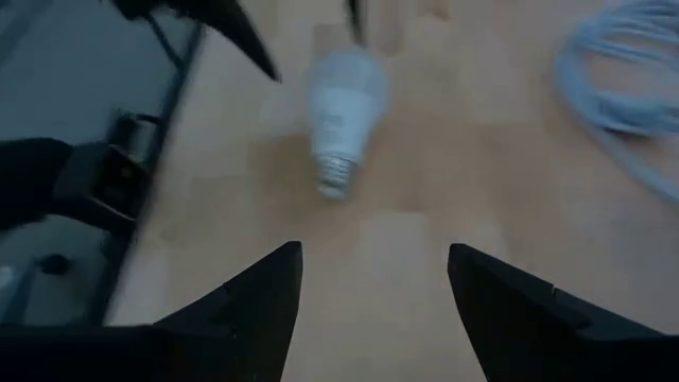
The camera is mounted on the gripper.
Looking at this photo, what's the depth of the surface at [327, 245]?
The camera is separated from the surface at [327, 245] by 22.1 cm.

Looking at this photo, what's the depth of the surface at [372, 107]?
The camera is separated from the surface at [372, 107] by 22.1 cm.

Looking at this photo, what's the depth of the surface at [423, 262]?
The camera is separated from the surface at [423, 262] by 20.4 cm.

Looking at this photo, what's the depth of the surface at [563, 237]?
The camera is separated from the surface at [563, 237] by 19.8 cm.

Looking at this photo, what's the depth of the surface at [572, 223]?
The camera is separated from the surface at [572, 223] by 20.1 cm.

